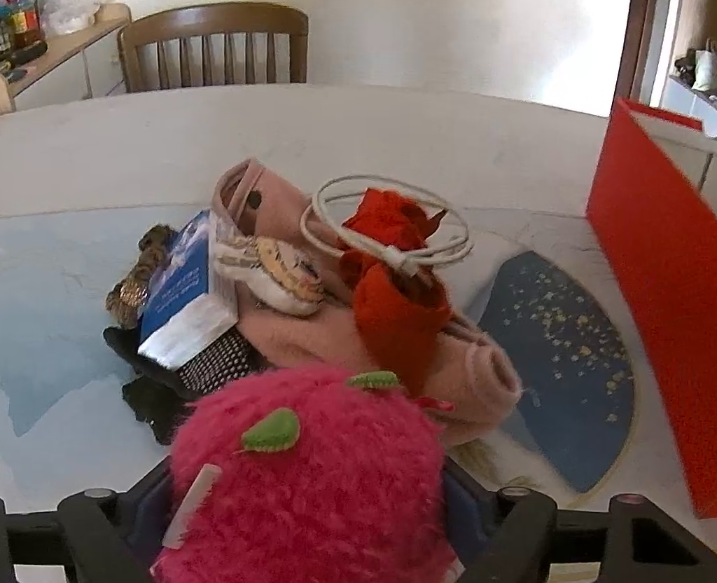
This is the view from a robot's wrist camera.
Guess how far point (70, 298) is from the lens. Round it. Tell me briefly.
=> About 30 centimeters.
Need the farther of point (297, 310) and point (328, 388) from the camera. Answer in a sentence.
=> My answer is point (297, 310).
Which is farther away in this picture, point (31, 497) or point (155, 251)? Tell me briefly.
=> Point (155, 251), I'd say.
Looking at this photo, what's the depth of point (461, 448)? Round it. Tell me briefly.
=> Estimated at 24 centimeters.
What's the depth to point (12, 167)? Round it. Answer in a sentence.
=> It's roughly 47 centimeters from the lens.
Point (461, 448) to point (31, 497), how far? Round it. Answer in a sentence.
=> It's about 21 centimeters.
